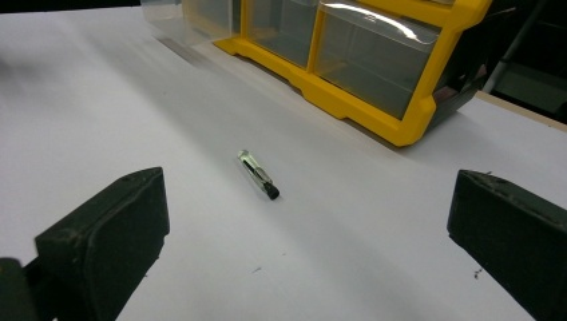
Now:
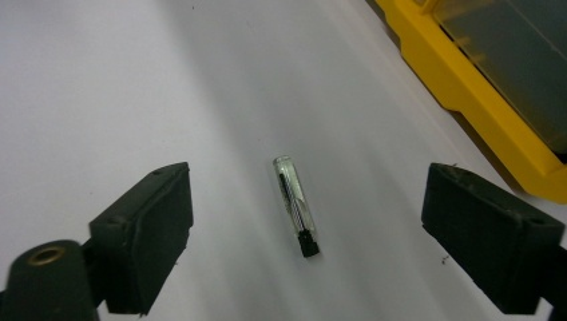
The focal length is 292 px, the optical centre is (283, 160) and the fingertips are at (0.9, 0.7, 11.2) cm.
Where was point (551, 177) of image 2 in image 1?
[400, 128]
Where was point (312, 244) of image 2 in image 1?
[274, 189]
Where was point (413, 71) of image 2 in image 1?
[315, 105]
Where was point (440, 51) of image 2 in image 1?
[325, 88]
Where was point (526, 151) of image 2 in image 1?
[384, 121]
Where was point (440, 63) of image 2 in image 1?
[327, 94]
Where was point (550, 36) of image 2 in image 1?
[381, 74]
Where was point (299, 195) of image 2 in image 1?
[257, 165]
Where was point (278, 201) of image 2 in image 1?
[246, 174]
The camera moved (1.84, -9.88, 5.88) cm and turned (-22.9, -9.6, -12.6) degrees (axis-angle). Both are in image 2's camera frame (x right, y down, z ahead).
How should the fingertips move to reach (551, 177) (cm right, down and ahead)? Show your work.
Match in image 1: (400, 128)
Lens distortion: small
With the camera's turn undone = (400, 128) rotated by (22.9, 9.6, 12.6) degrees = (501, 29)
Shift in y = 29 - 177 = -148 px
Pixels from centre = 29 - 160 = -131 px
Depth = (focal length * move down - pixels from centre * move ahead) / shift = (292 * (-9.88) - (-131) * 5.88) / (-148) = (-2884.96 - (-770.28)) / (-148) = -2114.68 / (-148) = 14.3 cm
Right of the camera ≈ 13.3 cm
Down from the camera ≈ 0.8 cm
From the fingertips = (right, down, depth) - fingertips = (13.3, 0.8, 14.3) - (0.9, 0.7, 11.2) = (12.4, 0.1, 3.1) cm
If I closed now, would that point be between the fingertips? no
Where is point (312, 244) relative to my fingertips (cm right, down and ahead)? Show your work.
Match in image 1: (274, 189)
Lens distortion: small
With the camera's turn undone = (274, 189) rotated by (22.9, 9.6, 12.6) degrees = (331, 73)
Shift in y = 73 - 244 = -171 px
Pixels from centre = 73 - 160 = -87 px
Depth = (focal length * move down - pixels from centre * move ahead) / shift = (292 * (-9.88) - (-87) * 5.88) / (-171) = (-2884.96 - (-511.56)) / (-171) = -2373.4 / (-171) = 13.9 cm
Right of the camera = (x - centre x) * depth / focal length = (312 - 283) * 13.9 / 292 = 1.4 cm
Down from the camera = (y - centre y) * depth / focal length = (244 - 160) * 13.9 / 292 = 4.0 cm
From the fingertips = (right, down, depth) - fingertips = (1.4, 4.0, 13.9) - (0.9, 0.7, 11.2) = (0.5, 3.3, 2.7) cm
If I closed now, would that point be between the fingertips? no
